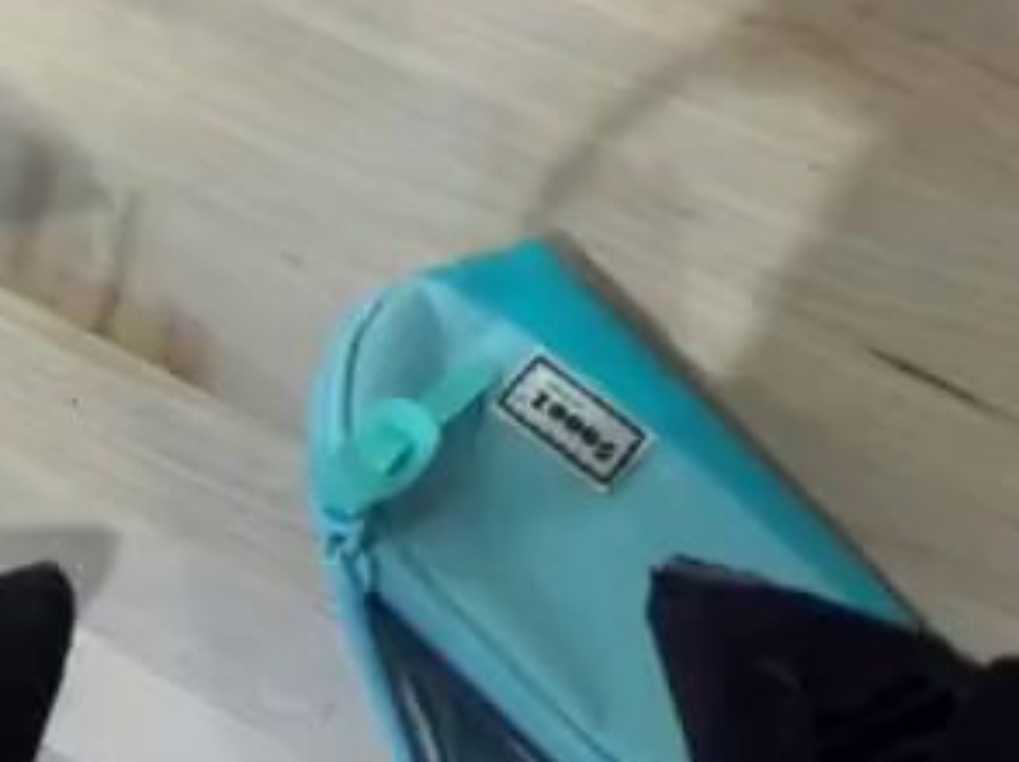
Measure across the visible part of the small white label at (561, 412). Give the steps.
True span ≈ 3.4 cm
Endpoints: (514, 376), (629, 465)
Span in pixels = √((629 − 514)² + (465 − 376)²) = 145 px
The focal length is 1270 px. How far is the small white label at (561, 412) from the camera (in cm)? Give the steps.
Distance = focal length × true span / span in pixels = 1270 × 3.4 / 145 = 29.8 cm
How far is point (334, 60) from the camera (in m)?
0.34
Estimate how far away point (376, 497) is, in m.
0.26
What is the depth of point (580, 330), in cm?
30.4
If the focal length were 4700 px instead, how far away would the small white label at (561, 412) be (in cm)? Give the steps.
Distance = focal length × true span / span in pixels = 4700 × 3.4 / 145 = 110.2 cm
